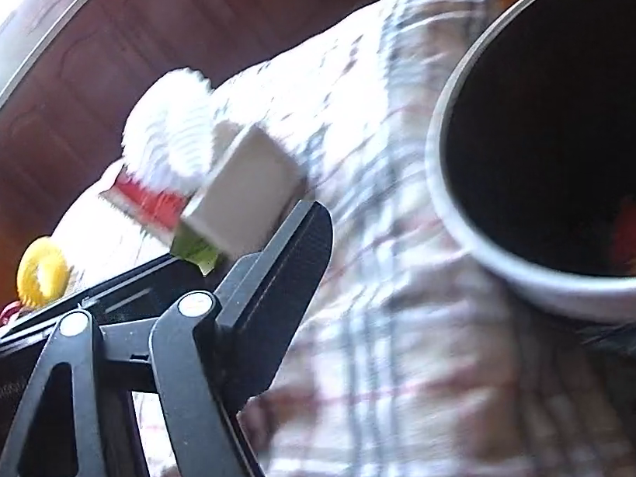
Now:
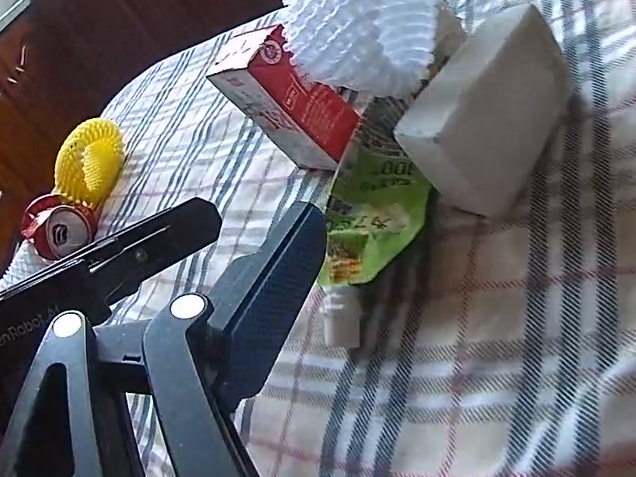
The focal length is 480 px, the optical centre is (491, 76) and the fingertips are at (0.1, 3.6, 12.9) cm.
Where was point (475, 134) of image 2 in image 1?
[221, 210]
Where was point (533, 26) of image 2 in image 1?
[257, 136]
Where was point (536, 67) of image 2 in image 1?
[264, 163]
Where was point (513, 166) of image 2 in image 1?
[254, 227]
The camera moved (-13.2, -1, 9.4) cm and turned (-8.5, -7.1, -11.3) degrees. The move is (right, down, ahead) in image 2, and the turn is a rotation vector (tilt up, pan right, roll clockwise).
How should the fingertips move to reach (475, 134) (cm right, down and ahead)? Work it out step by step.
Match in image 1: (221, 210)
Lens distortion: too large to triangulate
Depth by eye ≈ 17.4 cm
Right of the camera = (x - centre x) × depth / focal length = (475 - 491) × 17.4 / 480 = -0.6 cm
Down from the camera = (y - centre y) × depth / focal length = (134 - 76) × 17.4 / 480 = 2.1 cm
From the fingertips = (right, down, depth) - fingertips = (-0.6, 2.1, 17.4) - (0.1, 3.6, 12.9) = (-0.7, -1.5, 4.5) cm
Between the fingers? no
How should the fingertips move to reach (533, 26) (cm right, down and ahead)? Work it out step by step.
Match in image 1: (257, 136)
Lens distortion: too large to triangulate
Depth by eye ≈ 19.9 cm
Right of the camera = (x - centre x) × depth / focal length = (533 - 491) × 19.9 / 480 = 1.7 cm
Down from the camera = (y - centre y) × depth / focal length = (26 - 76) × 19.9 / 480 = -2.1 cm
From the fingertips = (right, down, depth) - fingertips = (1.7, -2.1, 19.9) - (0.1, 3.6, 12.9) = (1.6, -5.7, 7.0) cm
Between the fingers? no
